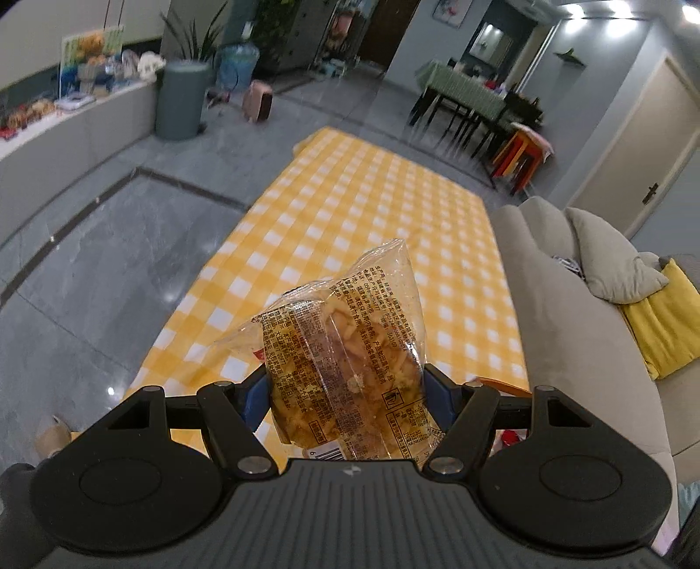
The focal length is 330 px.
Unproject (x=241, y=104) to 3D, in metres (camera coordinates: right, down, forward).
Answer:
(-0.746, -1.272, 1.863)

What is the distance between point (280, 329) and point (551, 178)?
9.450ft

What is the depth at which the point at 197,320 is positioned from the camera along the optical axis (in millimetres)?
376

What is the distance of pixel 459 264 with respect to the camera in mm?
678

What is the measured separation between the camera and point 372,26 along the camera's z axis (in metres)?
3.967

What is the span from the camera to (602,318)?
81.8 centimetres

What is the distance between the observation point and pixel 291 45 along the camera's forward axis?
7.648 ft

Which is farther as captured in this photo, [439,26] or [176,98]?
[439,26]

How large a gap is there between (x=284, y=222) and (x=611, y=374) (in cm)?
88.7

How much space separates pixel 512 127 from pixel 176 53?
2722mm

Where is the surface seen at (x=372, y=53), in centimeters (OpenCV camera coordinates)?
(33.2, -388.0, 428.0)

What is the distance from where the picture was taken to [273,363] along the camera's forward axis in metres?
0.128

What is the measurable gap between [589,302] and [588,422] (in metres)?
1.055

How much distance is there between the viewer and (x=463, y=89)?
251.4 cm

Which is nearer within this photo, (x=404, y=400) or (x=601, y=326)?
(x=404, y=400)

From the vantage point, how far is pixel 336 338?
13.1 centimetres

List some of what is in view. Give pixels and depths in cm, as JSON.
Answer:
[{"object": "beige sofa", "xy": [568, 306], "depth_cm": 79.4}, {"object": "yellow-and-white checked tablecloth", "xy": [372, 210], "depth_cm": 69.2}]

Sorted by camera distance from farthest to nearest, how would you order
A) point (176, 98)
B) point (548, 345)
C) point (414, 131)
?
point (414, 131), point (176, 98), point (548, 345)
